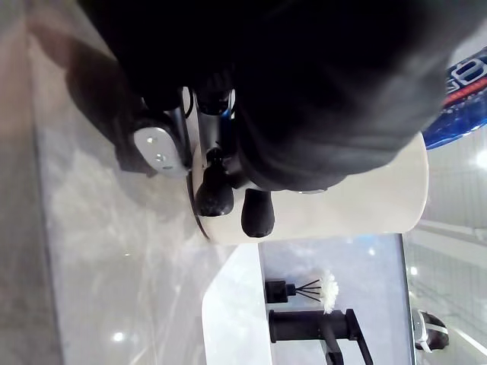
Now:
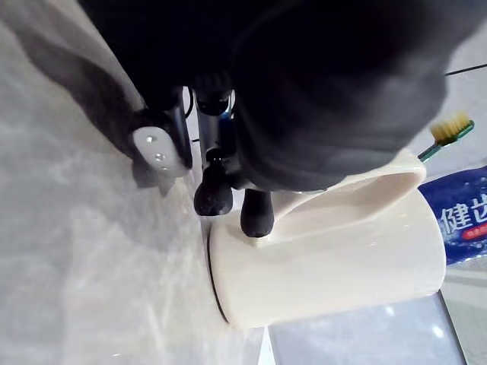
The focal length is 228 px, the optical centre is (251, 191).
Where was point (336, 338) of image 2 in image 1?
[308, 246]
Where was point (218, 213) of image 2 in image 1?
on the gripper
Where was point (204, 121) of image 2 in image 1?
on the gripper
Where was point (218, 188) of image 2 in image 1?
on the gripper
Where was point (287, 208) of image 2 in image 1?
hidden
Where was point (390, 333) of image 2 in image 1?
[350, 248]
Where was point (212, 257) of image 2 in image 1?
hidden
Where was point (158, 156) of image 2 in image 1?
on the gripper
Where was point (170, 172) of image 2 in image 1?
on the gripper
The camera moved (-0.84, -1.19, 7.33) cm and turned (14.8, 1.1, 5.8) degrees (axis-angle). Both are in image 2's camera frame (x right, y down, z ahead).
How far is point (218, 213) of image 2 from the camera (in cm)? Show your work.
In image 1: it moves with the camera, so can't triangulate
Depth by eye ≈ 10.3 cm
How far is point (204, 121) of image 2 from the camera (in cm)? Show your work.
In image 1: it moves with the camera, so can't triangulate
Depth by eye ≈ 11.0 cm
